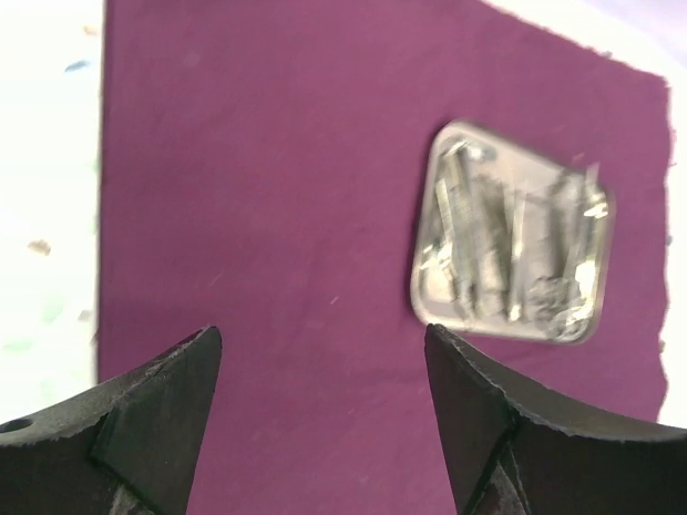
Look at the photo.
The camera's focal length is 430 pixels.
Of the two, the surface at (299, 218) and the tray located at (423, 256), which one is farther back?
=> the tray located at (423, 256)
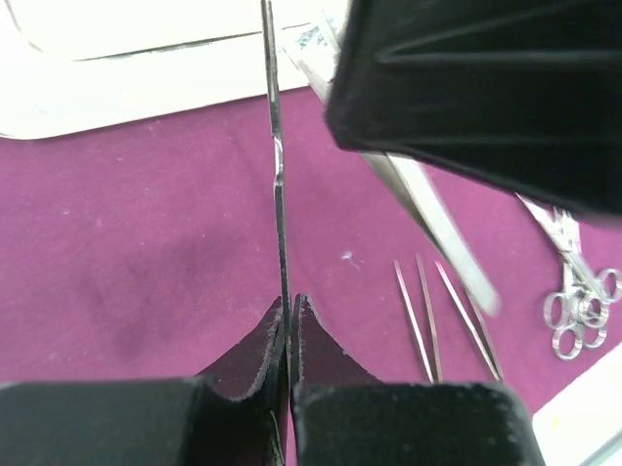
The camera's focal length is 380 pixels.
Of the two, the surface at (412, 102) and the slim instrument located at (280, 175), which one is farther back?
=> the slim instrument located at (280, 175)
